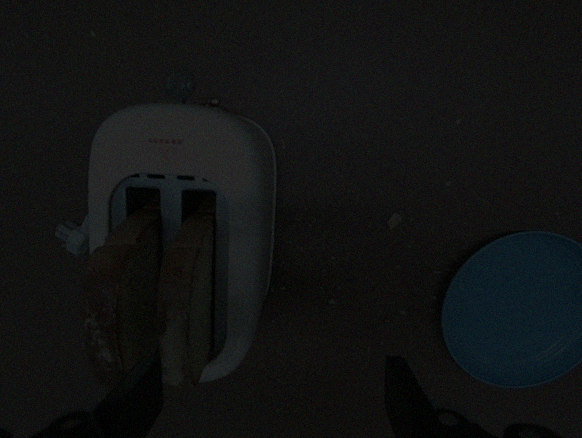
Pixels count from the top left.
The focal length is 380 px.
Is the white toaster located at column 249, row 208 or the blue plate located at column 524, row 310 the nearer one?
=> the white toaster
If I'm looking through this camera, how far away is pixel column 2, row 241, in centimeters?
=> 45.1 centimeters
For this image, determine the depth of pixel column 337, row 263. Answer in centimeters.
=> 45.4 centimeters
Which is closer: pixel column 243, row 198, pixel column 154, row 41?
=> pixel column 243, row 198
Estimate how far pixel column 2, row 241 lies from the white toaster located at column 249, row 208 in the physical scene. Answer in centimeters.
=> 35.4 centimeters
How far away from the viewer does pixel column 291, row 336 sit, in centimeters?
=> 47.2 centimeters
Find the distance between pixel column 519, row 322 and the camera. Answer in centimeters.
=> 46.0 centimeters
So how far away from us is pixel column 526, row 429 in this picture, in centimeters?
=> 9.5 centimeters
